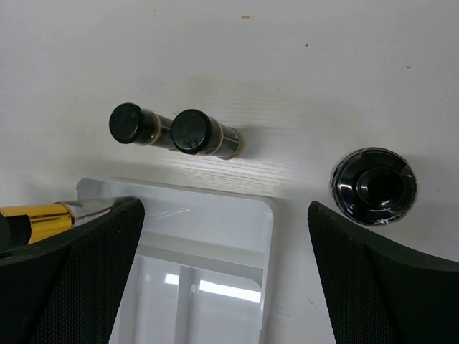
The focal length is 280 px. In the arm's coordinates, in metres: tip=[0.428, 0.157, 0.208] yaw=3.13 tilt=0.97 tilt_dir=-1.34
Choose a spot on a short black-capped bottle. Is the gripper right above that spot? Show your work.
Short black-capped bottle: at (196, 134)
Where the gripper would land: (285, 195)
Offset right in the image ≈ -0.061 m
Offset up in the image ≈ 0.056 m
Image right, in the arm's axes = (cos(yaw), sin(yaw)) = (cos(3.13), sin(3.13)) = (-1.000, 0.012)
Image up, in the arm's axes = (-sin(yaw), cos(yaw)) = (-0.012, -1.000)
Move = offset right · image right + offset up · image up = -0.061 · (-1.000, 0.012) + 0.056 · (-0.012, -1.000) = (0.060, -0.057) m
Goal = tip + move = (0.428, 0.157) + (0.060, -0.057) = (0.488, 0.100) m
Length of the move = √(0.060² + (-0.057)²) = 0.083 m
Lined up (within 0.02 m)? 0.083 ≥ 0.02, so no
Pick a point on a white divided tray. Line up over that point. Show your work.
White divided tray: at (198, 288)
Where the gripper would land: (285, 195)
Offset right in the image ≈ -0.111 m
Offset up in the image ≈ -0.119 m
Image right, in the arm's axes = (cos(yaw), sin(yaw)) = (cos(3.13), sin(3.13)) = (-1.000, 0.012)
Image up, in the arm's axes = (-sin(yaw), cos(yaw)) = (-0.012, -1.000)
Move = offset right · image right + offset up · image up = -0.111 · (-1.000, 0.012) + (-0.119) · (-0.012, -1.000) = (0.112, 0.118) m
Goal = tip + move = (0.428, 0.157) + (0.112, 0.118) = (0.540, 0.275) m
Length of the move = √(0.112² + 0.118²) = 0.163 m
Already lined up (within 0.02 m)? 0.163 ≥ 0.02, so no
